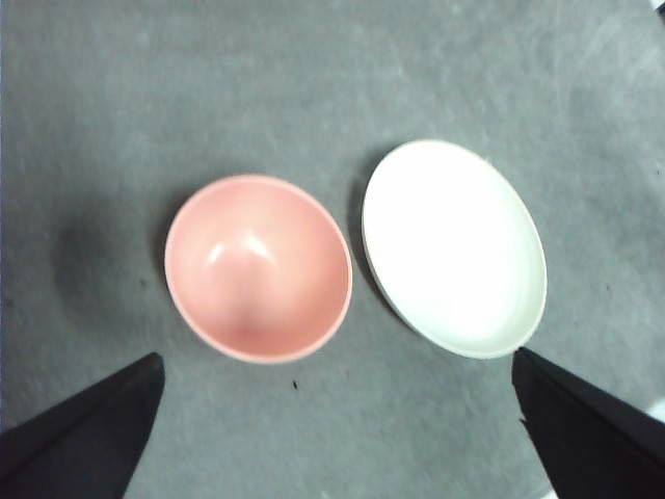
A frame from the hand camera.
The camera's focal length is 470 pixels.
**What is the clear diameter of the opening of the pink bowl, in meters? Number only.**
0.115

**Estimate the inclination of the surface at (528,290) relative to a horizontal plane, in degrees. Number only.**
31

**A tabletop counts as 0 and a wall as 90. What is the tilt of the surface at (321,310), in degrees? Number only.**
60

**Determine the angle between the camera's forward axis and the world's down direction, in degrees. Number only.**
33

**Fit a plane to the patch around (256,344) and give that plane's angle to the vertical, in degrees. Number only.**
29

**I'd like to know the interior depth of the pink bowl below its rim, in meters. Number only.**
0.051

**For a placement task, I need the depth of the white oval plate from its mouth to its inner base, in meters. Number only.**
0.019

